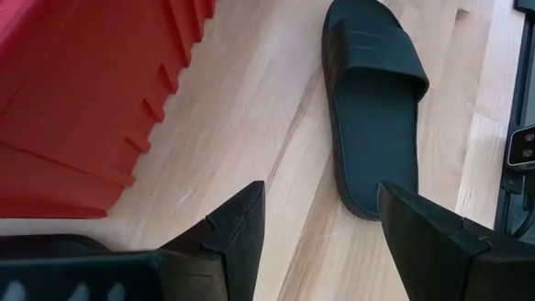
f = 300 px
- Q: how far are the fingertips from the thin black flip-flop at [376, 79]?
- 221 millimetres.
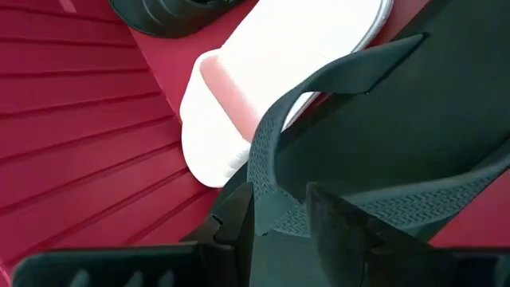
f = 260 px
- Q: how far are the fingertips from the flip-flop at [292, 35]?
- 126 millimetres.
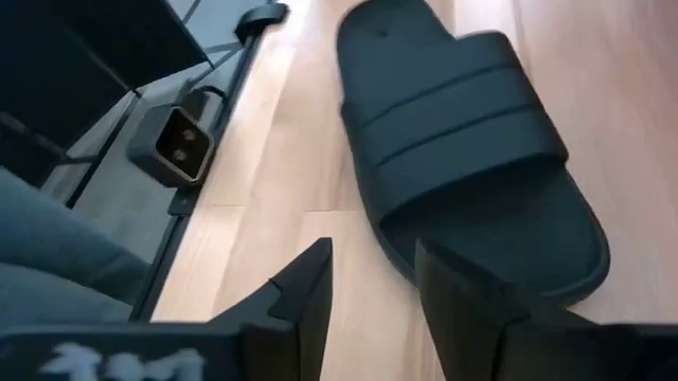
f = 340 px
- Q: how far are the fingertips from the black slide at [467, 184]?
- 68 millimetres.
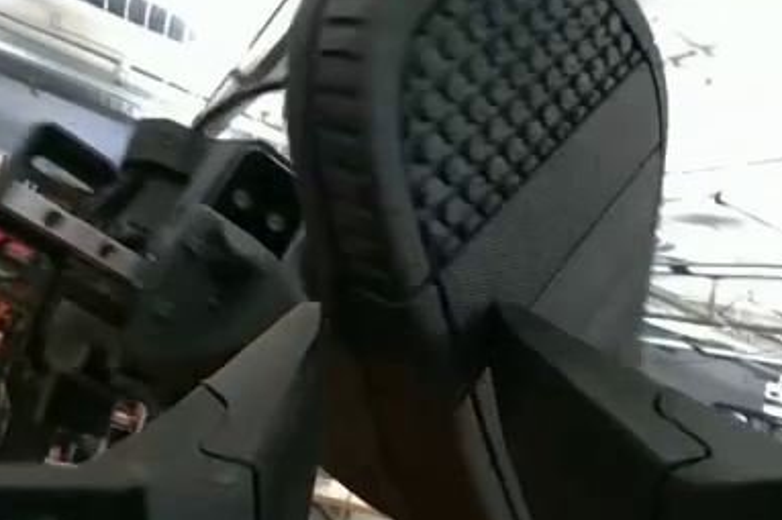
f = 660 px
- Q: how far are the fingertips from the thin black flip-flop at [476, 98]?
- 39 millimetres.
